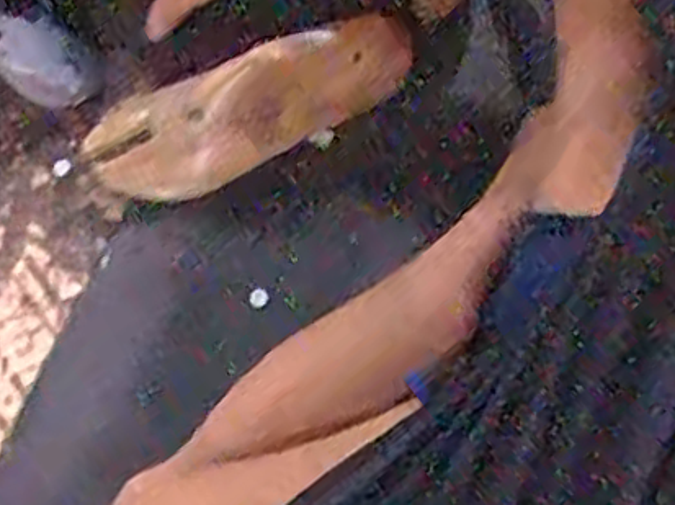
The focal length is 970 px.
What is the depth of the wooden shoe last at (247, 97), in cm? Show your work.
Edge pixels: (95, 176), (411, 47)
True size ≈ 23.0 cm
Size in the image = √((411 - 95)² + (176 - 47)²) = 341 px
Depth = focal length × true size / size in the image = 970 × 23.0 / 341 = 65.4 cm
